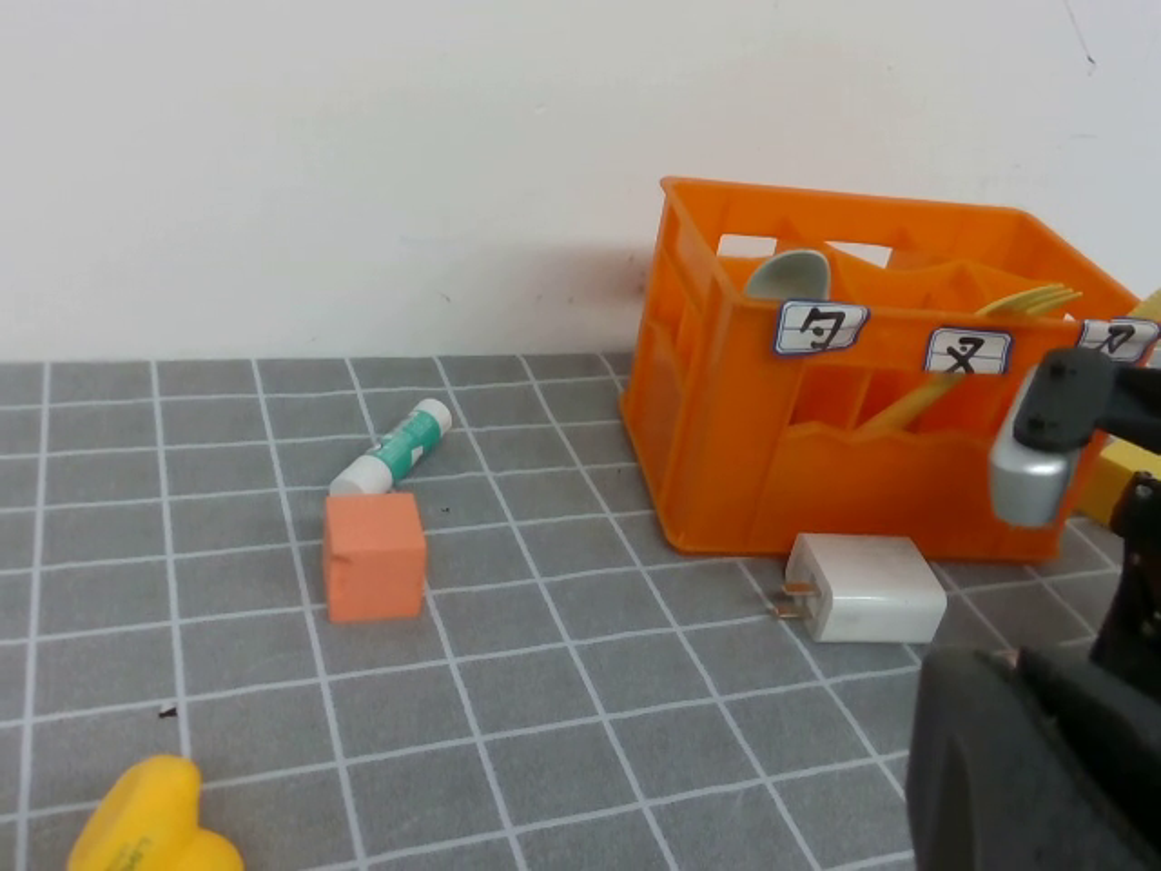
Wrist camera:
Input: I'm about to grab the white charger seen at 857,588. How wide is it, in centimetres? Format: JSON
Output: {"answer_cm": 6.5}
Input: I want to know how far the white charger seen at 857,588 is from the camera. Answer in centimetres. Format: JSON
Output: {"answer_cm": 46.3}
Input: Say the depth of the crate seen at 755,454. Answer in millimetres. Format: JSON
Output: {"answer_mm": 484}
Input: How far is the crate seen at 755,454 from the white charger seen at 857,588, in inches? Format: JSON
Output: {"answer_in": 2.8}
